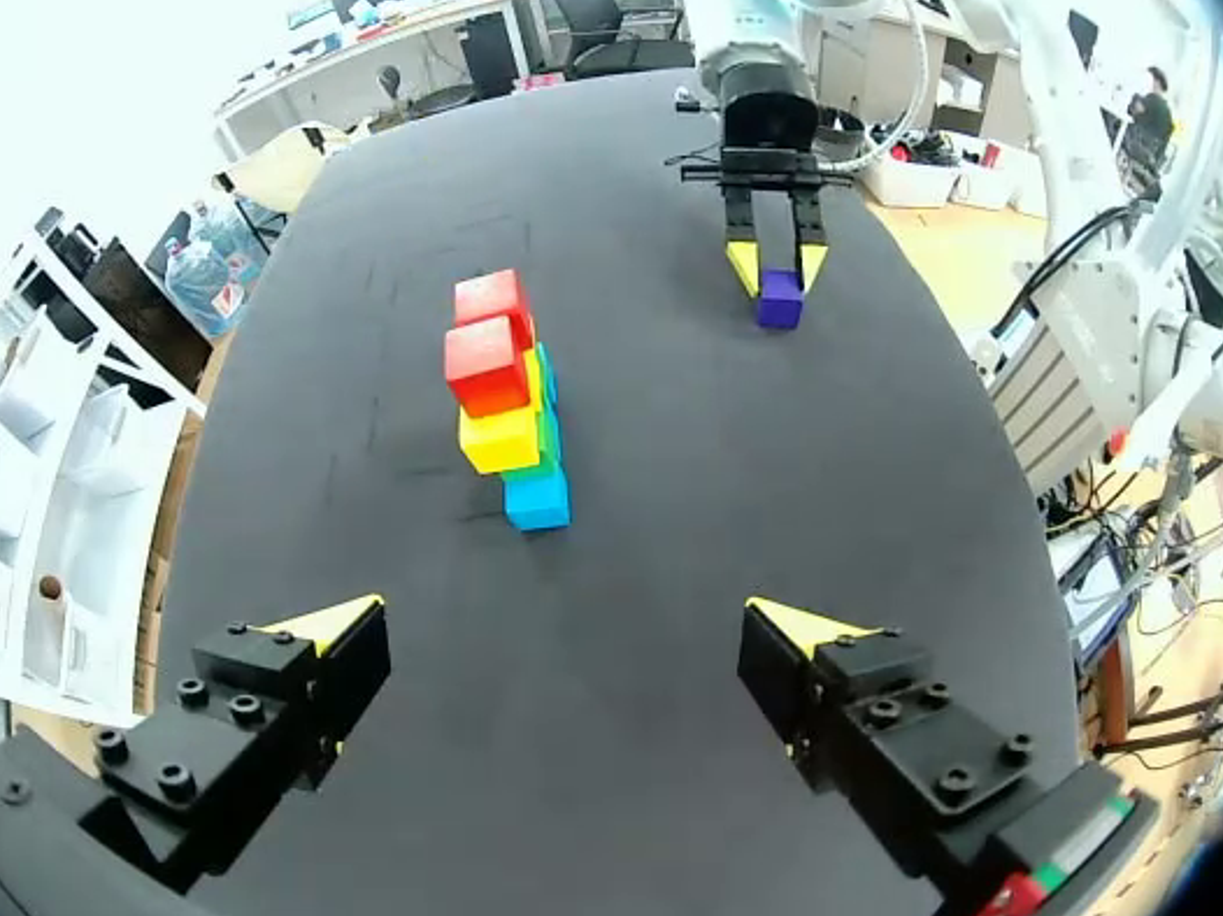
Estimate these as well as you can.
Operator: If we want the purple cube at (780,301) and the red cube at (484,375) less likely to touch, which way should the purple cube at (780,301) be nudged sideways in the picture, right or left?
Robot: right
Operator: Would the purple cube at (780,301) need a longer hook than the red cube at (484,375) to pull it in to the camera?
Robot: yes
